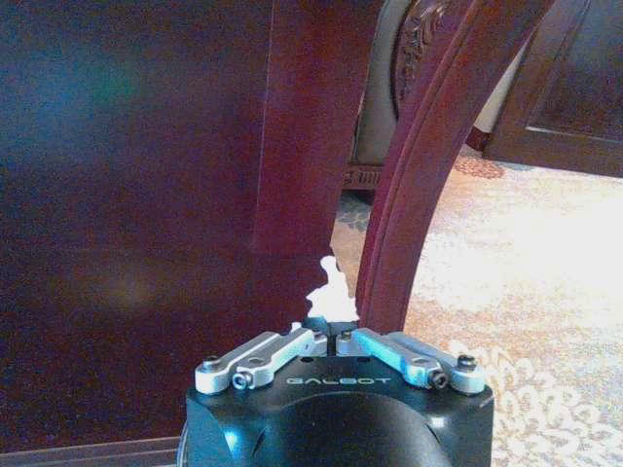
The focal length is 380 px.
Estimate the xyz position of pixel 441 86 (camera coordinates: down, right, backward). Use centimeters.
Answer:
(-12.9, 11.5, -32.4)

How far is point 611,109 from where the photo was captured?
164.8 centimetres

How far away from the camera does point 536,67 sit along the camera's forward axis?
1575mm

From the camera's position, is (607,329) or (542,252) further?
(542,252)

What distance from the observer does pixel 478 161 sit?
1746 mm

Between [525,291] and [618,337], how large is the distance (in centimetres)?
22.0

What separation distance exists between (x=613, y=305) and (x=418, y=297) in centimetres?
55.8

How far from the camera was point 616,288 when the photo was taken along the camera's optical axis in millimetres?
1079

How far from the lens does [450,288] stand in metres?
0.99

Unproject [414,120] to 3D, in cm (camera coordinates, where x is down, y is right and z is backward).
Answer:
(-10.8, 9.9, -35.0)

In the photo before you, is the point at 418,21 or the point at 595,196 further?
the point at 595,196

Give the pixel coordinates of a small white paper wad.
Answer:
(330, 290)

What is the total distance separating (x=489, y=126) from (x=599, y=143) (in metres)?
0.50

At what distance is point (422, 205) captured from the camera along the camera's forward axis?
1.326 feet

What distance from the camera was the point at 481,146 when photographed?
1.82 metres

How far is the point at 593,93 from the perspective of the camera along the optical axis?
5.300 ft

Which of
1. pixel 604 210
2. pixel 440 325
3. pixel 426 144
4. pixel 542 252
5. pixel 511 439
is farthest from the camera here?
pixel 604 210

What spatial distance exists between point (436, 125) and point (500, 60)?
71mm
